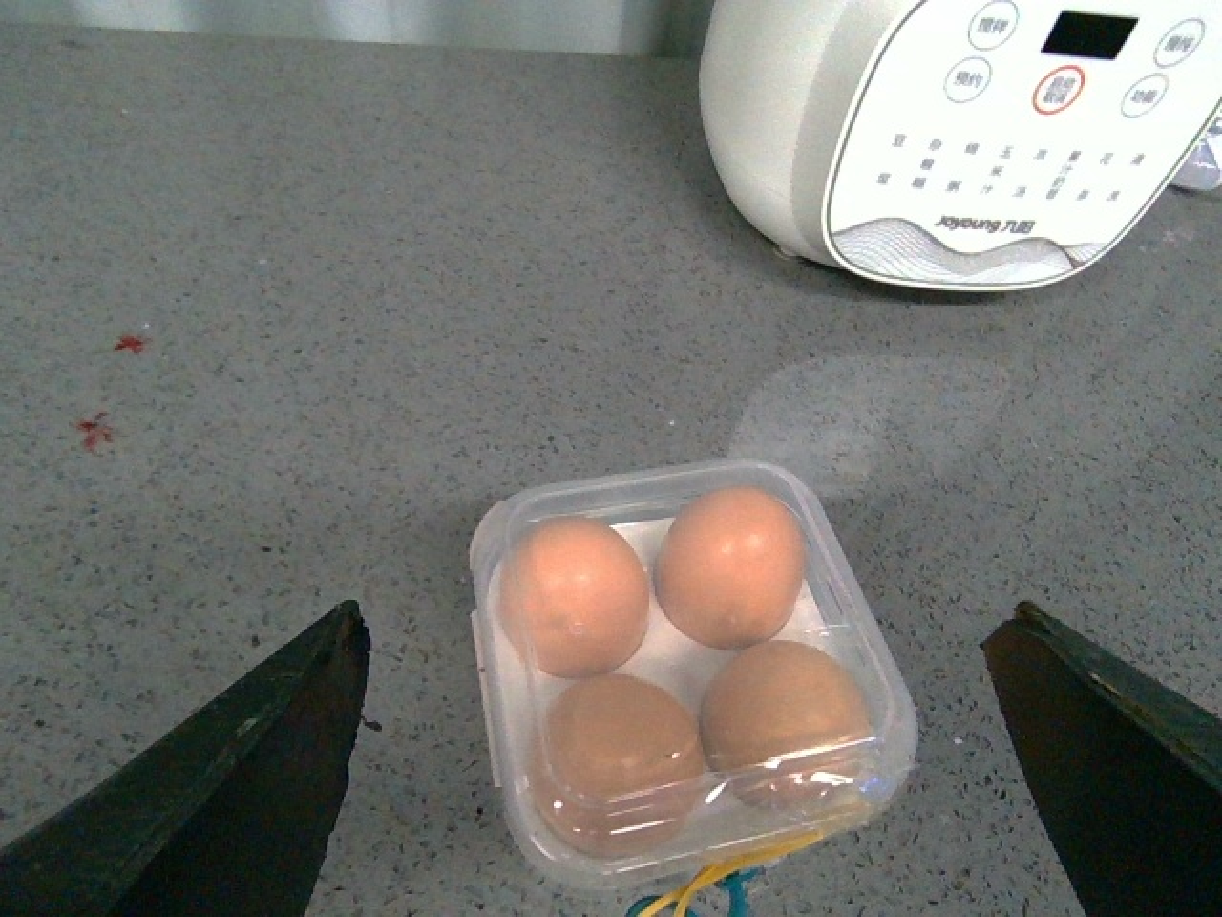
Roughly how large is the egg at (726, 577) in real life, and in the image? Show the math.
Physical span: about 4.5 cm
Endpoints: (704, 644), (756, 488)
Span in pixels = sqrt((756 - 704)^2 + (644 - 488)^2) = 164 px
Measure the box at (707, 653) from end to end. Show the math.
Physical span: about 9.8 cm
Endpoints: (486, 714), (869, 610)
Span in pixels = sqrt((869 - 486)^2 + (714 - 610)^2) = 397 px
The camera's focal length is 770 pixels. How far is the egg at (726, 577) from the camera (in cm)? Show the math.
Distance = focal length * physical span / span in pixels = 770 * 4.5 / 164 = 21.1 cm
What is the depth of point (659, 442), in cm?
30.7
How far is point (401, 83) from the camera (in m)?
0.478
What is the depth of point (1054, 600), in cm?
28.0
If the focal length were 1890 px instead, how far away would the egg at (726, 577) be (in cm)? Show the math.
Distance = focal length * physical span / span in pixels = 1890 * 4.5 / 164 = 51.9 cm
